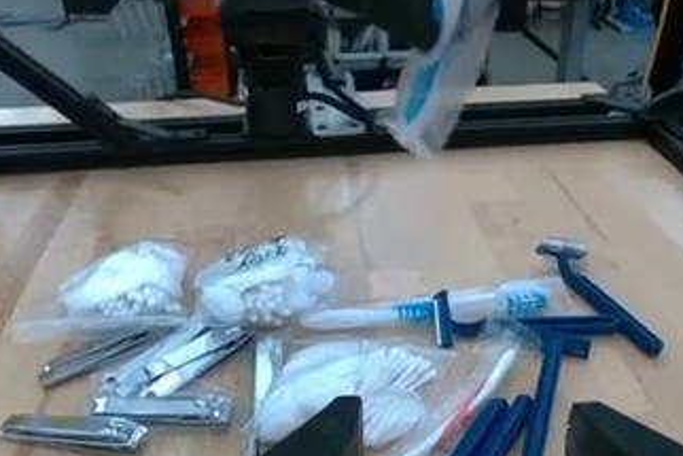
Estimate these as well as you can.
Where does the toothbrush near <520, 300> sit laterally compared with the fingertips? 7.0 cm to the right.
what is distance of the toothbrush near <520, 300> to the camera 44.0 cm.
